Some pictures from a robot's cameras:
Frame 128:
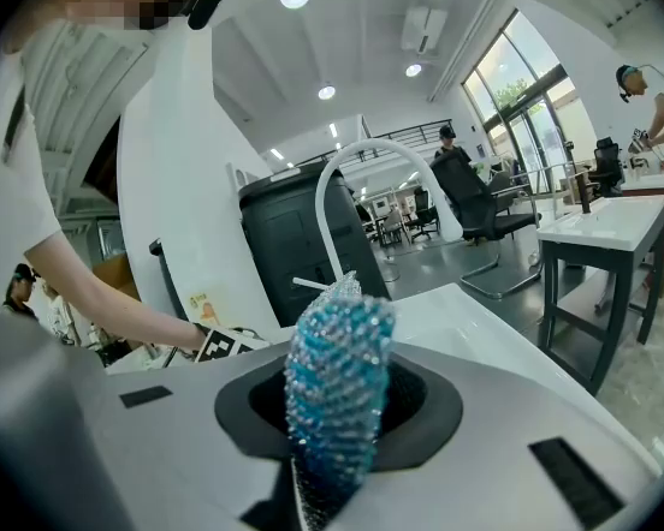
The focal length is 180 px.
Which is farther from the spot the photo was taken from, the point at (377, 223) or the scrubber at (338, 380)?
point at (377, 223)
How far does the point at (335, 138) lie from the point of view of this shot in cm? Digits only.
492.2
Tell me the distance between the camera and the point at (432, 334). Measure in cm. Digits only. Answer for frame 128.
29.2
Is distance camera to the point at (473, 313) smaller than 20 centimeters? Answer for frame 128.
No.
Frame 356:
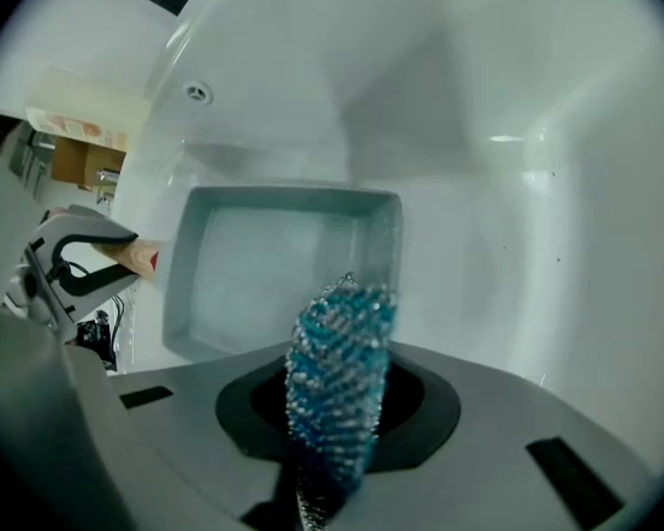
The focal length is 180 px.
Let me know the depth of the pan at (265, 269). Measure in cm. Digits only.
16.3
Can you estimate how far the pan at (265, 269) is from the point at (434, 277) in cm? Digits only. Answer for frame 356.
14.2
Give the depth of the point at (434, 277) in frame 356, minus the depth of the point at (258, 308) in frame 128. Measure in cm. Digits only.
-54.4
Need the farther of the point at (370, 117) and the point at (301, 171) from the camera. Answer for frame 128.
point at (370, 117)
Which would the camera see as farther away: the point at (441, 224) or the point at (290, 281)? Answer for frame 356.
point at (290, 281)
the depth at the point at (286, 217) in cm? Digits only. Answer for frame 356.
16.4
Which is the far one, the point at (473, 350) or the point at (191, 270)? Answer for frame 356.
point at (191, 270)
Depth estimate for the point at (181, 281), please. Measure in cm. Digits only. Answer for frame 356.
15.6
